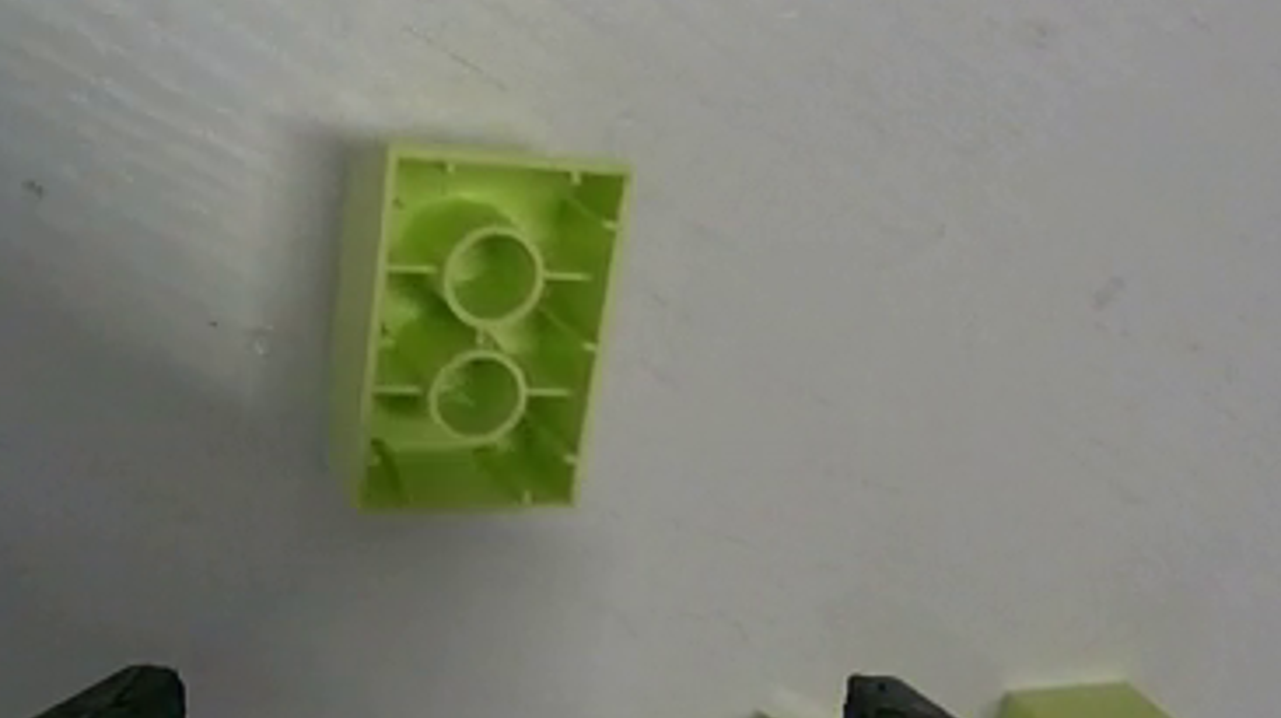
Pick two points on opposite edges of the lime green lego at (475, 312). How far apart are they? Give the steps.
Real span: about 4.5 cm
Opposite edges: (457, 504), (491, 152)
Apparent span = sqrt((491 - 457)^2 + (504 - 152)^2) = 354 px
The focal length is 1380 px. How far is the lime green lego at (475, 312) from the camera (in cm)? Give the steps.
Depth = focal length * real span / apparent span = 1380 * 4.5 / 354 = 17.5 cm
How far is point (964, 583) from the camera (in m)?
0.255
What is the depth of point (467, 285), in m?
0.172
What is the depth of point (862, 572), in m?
0.244
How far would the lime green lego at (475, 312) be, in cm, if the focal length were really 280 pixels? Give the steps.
Depth = focal length * real span / apparent span = 280 * 4.5 / 354 = 3.6 cm
